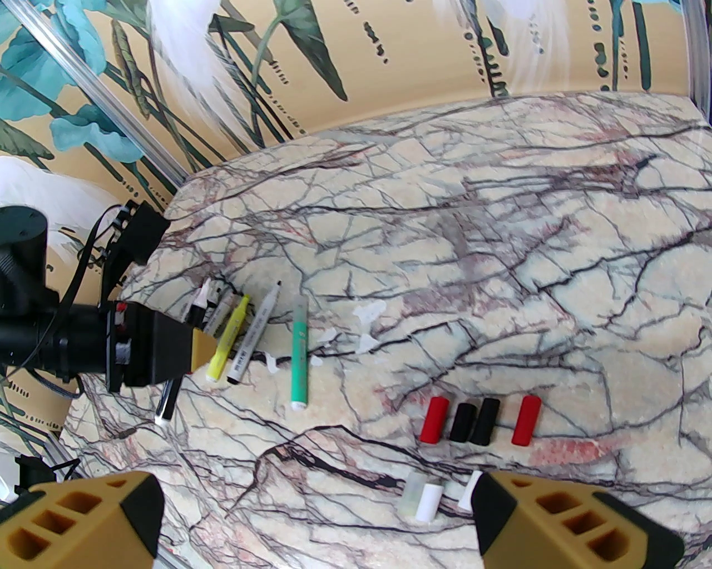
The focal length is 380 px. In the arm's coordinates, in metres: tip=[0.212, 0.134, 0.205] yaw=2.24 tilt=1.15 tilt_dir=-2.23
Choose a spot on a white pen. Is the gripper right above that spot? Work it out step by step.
White pen: pixel (263, 315)
Going straight down, the gripper lands at: (454, 490)
Gap right in the image ≈ -0.195 m
Gap up in the image ≈ 0.218 m
Image right, in the arm's axes = (cos(yaw), sin(yaw)) = (cos(2.24), sin(2.24)) = (-0.620, 0.784)
Image up, in the arm's axes = (-sin(yaw), cos(yaw)) = (-0.784, -0.620)
Move = gap right × image right + gap up × image up = -0.195 × (-0.620, 0.784) + 0.218 × (-0.784, -0.620) = (-0.050, -0.288) m
Target = tip + move = (0.212, 0.134) + (-0.050, -0.288) = (0.162, -0.154) m
Distance to move = √((-0.050)² + (-0.288)²) = 0.292 m
Lined up (within 0.02 m)? 0.292 ≥ 0.02, so no
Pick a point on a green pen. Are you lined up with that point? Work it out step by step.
Green pen: pixel (300, 342)
Going straight down, the gripper lands at: (454, 490)
Gap right in the image ≈ -0.138 m
Gap up in the image ≈ 0.165 m
Image right, in the arm's axes = (cos(yaw), sin(yaw)) = (cos(2.24), sin(2.24)) = (-0.620, 0.784)
Image up, in the arm's axes = (-sin(yaw), cos(yaw)) = (-0.784, -0.620)
Move = gap right × image right + gap up × image up = -0.138 × (-0.620, 0.784) + 0.165 × (-0.784, -0.620) = (-0.044, -0.210) m
Target = tip + move = (0.212, 0.134) + (-0.044, -0.210) = (0.168, -0.076) m
Distance to move = √((-0.044)² + (-0.210)²) = 0.215 m
Lined up (within 0.02 m)? 0.215 ≥ 0.02, so no
